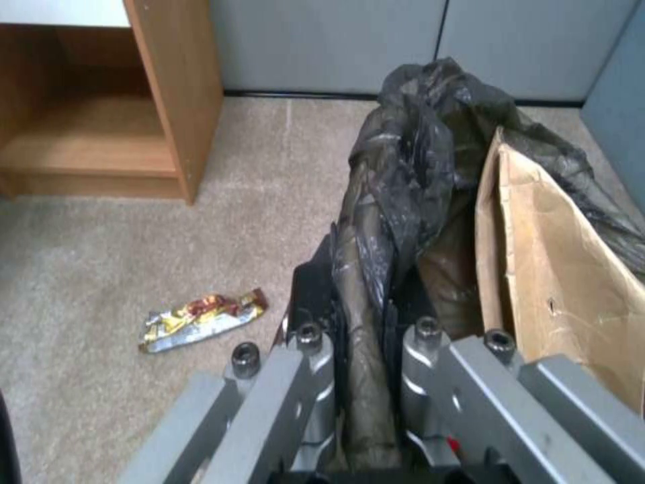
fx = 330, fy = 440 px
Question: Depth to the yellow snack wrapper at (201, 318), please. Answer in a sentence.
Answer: The yellow snack wrapper at (201, 318) has a depth from the camera of 53.1 cm.

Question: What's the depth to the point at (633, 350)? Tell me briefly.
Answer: The point at (633, 350) is at a depth of 14.2 cm.

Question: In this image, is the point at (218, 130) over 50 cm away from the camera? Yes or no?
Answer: yes

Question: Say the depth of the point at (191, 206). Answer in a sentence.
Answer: The camera sees the point at (191, 206) at a depth of 69.0 cm.

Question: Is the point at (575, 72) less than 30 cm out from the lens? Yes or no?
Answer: no

